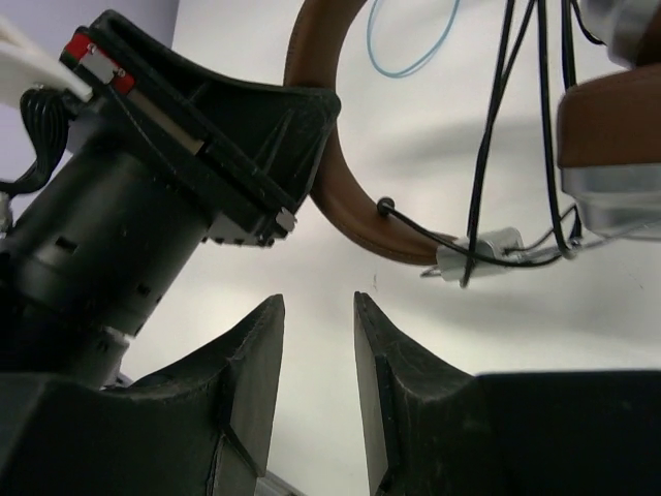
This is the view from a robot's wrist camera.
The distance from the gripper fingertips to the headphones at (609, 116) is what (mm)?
106 millimetres from the fingertips.
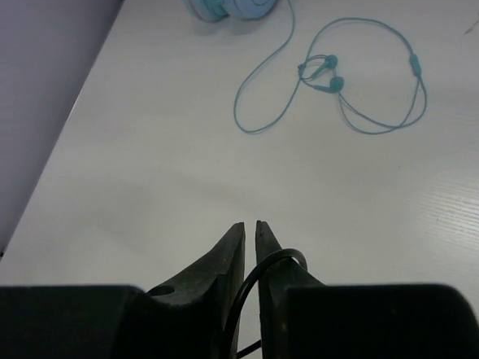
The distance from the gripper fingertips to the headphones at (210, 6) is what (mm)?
427 millimetres from the fingertips.
